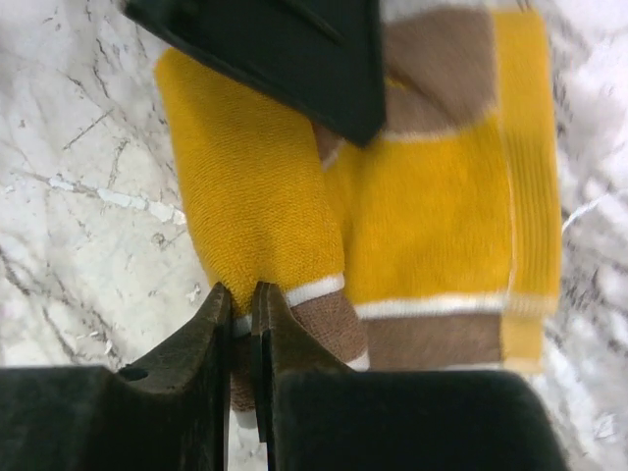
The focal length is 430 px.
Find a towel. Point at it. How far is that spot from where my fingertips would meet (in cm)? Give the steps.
Where the fingertips would meet: at (247, 291), depth ≈ 14.9 cm
Towel: at (400, 233), depth ≈ 15.7 cm
Forward = object depth - fingertip depth = 15.7 - 14.9 = 0.8 cm
Right of the fingertips ≈ 5.6 cm
Down from the fingertips ≈ -2.0 cm
Total distance = √(forward² + right² + down²) = √(0.8² + 5.6² + (-2.0)²) = 6.0 cm
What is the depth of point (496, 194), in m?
0.148
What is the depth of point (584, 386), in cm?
16.4
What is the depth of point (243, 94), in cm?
15.1
